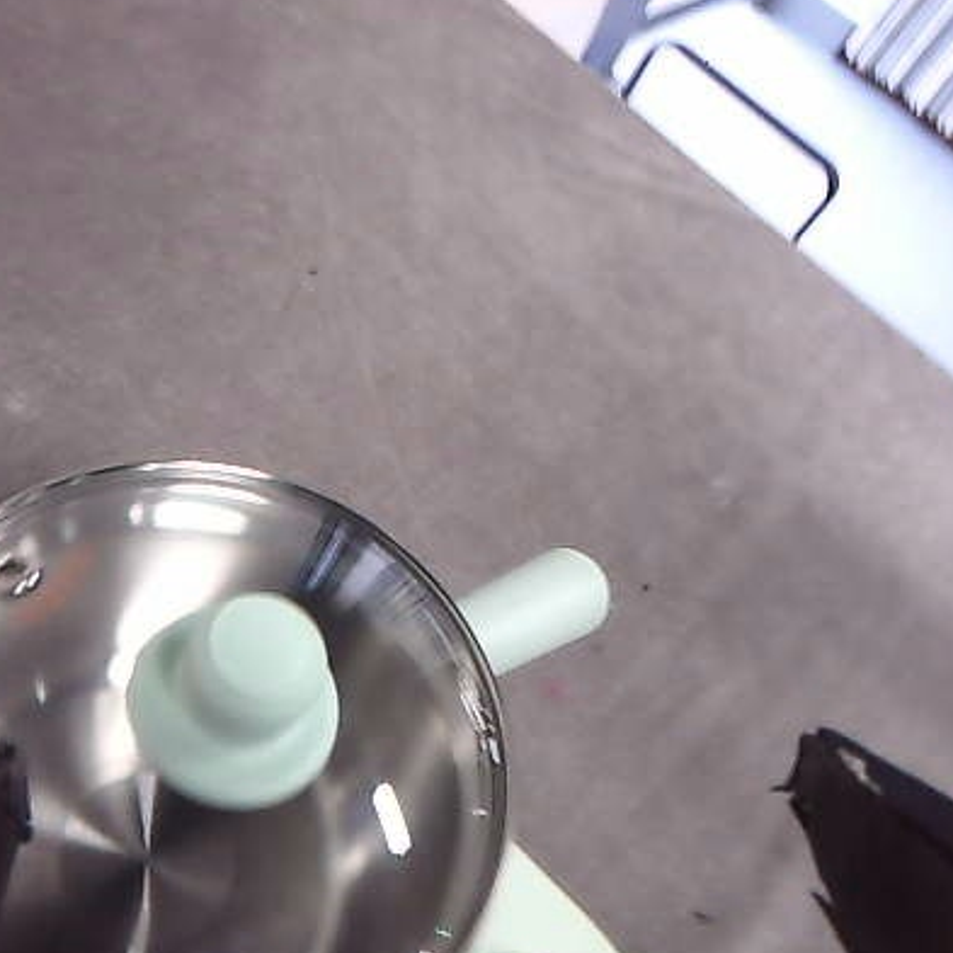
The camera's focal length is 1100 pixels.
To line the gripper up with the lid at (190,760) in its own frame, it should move 5.0 cm to the left and 6.6 cm down.
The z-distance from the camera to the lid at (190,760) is 24.2 cm.
